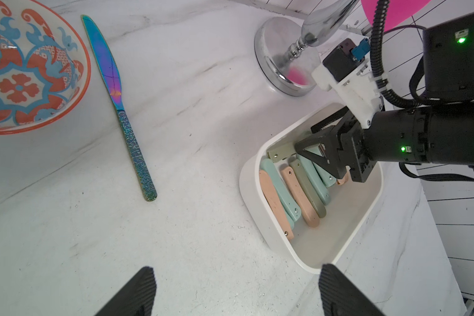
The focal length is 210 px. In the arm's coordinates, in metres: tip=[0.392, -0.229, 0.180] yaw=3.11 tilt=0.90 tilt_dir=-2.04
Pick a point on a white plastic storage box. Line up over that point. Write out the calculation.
White plastic storage box: pixel (247, 181)
Going straight down, the gripper lands at: (160, 247)
Error right in the image ≈ 0.086 m
Error up in the image ≈ 0.070 m
Image right, in the arm's axes = (cos(yaw), sin(yaw)) = (cos(3.11), sin(3.11)) = (-1.000, 0.032)
Image up, in the arm's axes = (-sin(yaw), cos(yaw)) = (-0.032, -1.000)
Move = error right × image right + error up × image up = 0.086 × (-1.000, 0.032) + 0.070 × (-0.032, -1.000) = (-0.088, -0.067) m
Target = tip + move = (0.392, -0.229) + (-0.088, -0.067) = (0.304, -0.296) m
Distance to move = √((-0.088)² + (-0.067)²) = 0.111 m
Lined up before moving (within 0.02 m)? 0.111 ≥ 0.02, so no
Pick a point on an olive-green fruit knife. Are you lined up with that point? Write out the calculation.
Olive-green fruit knife: pixel (281, 153)
Going straight down, the gripper lands at: (160, 247)
Error right in the image ≈ 0.168 m
Error up in the image ≈ 0.123 m
Image right, in the arm's axes = (cos(yaw), sin(yaw)) = (cos(3.11), sin(3.11)) = (-1.000, 0.032)
Image up, in the arm's axes = (-sin(yaw), cos(yaw)) = (-0.032, -1.000)
Move = error right × image right + error up × image up = 0.168 × (-1.000, 0.032) + 0.123 × (-0.032, -1.000) = (-0.172, -0.118) m
Target = tip + move = (0.392, -0.229) + (-0.172, -0.118) = (0.220, -0.347) m
Distance to move = √((-0.172)² + (-0.118)²) = 0.209 m
Lined up (within 0.02 m)? 0.209 ≥ 0.02, so no
